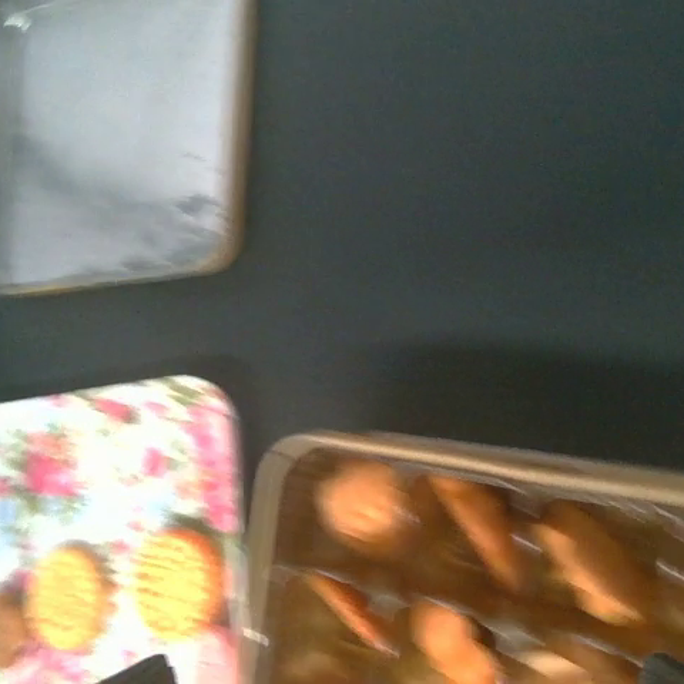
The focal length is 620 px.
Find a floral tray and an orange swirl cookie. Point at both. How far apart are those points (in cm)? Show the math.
Floral tray: pixel (86, 466), depth ≈ 31.7 cm
Orange swirl cookie: pixel (178, 562), depth ≈ 27.7 cm
Offset in the image plane ≈ 7.1 cm
Depth offset = 31.7 − 27.7 = 4.0 cm
Total distance = √(offset in the image plane² + depth offset²) = √(7.1² + 4.0²) = 8.1 cm
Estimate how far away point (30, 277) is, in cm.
35.1
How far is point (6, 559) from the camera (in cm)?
33.0
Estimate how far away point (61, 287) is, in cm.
33.7
